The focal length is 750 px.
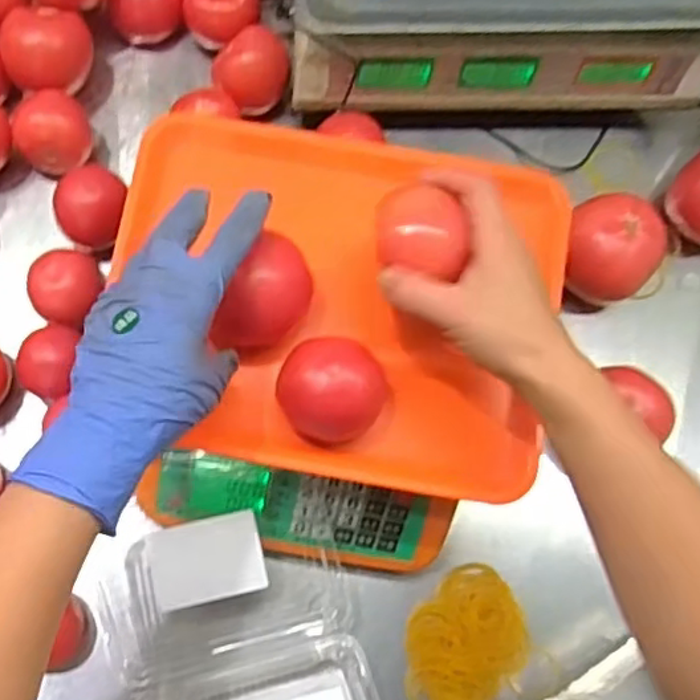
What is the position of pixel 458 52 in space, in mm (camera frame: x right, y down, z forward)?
(75, -219, 625)

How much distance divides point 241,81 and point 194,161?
14.6cm

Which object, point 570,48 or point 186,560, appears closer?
point 186,560

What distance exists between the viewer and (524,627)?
1.856 feet

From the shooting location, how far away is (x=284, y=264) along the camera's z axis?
0.466 metres

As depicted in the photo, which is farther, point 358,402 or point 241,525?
point 241,525

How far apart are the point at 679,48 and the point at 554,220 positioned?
0.659 feet

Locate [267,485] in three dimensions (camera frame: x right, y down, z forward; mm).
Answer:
(-62, 100, 531)

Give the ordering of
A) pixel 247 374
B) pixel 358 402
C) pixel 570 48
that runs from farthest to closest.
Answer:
pixel 570 48 → pixel 247 374 → pixel 358 402

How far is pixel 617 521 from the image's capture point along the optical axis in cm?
39.8

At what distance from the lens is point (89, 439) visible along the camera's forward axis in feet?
1.121

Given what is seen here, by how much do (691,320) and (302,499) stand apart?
34.9 cm

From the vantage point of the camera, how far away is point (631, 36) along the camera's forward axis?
0.624 m

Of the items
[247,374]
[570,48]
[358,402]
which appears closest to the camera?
[358,402]

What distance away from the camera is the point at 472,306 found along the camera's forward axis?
16.93 inches

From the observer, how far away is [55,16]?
23.70 inches

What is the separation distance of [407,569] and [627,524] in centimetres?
20.4

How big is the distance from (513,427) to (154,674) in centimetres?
31.4

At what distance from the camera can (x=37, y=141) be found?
594mm

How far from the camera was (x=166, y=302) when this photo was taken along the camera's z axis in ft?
1.266

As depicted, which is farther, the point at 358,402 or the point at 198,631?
the point at 198,631

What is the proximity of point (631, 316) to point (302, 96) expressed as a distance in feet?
1.057

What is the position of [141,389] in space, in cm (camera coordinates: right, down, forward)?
(-10.4, 2.0, 36.1)
